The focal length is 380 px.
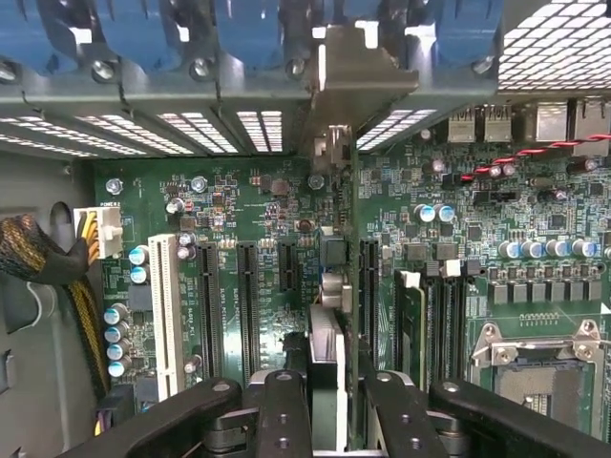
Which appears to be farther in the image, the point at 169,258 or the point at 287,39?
the point at 169,258

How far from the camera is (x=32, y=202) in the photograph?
152 mm

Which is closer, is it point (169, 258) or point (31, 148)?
point (31, 148)

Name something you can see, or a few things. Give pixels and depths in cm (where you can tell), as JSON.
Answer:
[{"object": "gpu", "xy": [332, 286]}, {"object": "green motherboard", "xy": [477, 239], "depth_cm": 19.8}]

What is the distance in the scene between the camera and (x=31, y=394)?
0.148 m

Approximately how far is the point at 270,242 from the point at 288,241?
0.40 inches

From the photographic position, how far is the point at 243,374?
0.646 ft

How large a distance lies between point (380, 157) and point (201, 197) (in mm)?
93

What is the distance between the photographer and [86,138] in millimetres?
127

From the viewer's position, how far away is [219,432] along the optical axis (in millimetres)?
93

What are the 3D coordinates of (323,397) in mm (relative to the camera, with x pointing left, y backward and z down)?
(-6, -117, 51)

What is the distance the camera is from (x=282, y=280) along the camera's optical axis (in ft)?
0.618

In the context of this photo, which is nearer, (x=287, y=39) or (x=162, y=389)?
(x=287, y=39)

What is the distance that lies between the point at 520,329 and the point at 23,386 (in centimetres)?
23.5

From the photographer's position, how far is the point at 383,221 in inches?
7.69

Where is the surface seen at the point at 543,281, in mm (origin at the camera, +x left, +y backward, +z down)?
(-129, -201, 26)

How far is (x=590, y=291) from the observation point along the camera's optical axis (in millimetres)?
198

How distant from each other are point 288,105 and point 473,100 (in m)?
0.044
